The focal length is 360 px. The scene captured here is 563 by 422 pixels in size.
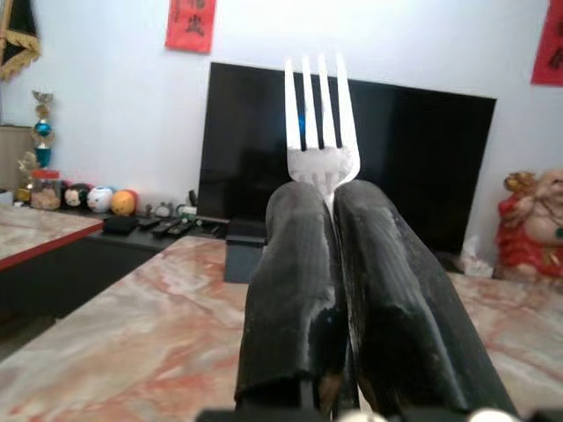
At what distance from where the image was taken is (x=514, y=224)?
123.8 cm

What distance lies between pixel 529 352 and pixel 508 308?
0.570 ft

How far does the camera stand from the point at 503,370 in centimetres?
44.1

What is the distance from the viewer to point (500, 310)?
0.63 m

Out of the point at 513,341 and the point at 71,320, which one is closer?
the point at 71,320

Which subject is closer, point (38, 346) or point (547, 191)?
point (38, 346)

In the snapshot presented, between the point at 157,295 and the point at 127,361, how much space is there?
0.524 feet

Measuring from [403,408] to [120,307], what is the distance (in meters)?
0.50

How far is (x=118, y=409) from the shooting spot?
31.0 centimetres

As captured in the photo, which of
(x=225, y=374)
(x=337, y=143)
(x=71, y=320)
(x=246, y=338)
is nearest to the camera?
(x=246, y=338)

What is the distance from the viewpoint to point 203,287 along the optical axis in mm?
576

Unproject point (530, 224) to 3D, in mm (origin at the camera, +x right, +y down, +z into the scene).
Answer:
(897, 64, 1233)

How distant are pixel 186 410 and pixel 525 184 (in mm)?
1401

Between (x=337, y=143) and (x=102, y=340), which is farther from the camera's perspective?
(x=102, y=340)

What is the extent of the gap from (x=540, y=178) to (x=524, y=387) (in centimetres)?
114.5

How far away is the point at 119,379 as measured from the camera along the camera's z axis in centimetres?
34.6

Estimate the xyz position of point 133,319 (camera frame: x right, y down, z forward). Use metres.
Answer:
(-0.190, 0.148, 0.457)

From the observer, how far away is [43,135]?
1529mm

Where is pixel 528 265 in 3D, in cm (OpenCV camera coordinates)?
(89.1, 20.9, 123.3)

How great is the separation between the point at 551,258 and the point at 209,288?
1272mm

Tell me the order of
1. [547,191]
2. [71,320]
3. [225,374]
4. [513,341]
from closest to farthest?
[225,374], [71,320], [513,341], [547,191]

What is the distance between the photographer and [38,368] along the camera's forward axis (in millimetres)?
349

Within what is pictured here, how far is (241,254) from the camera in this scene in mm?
614
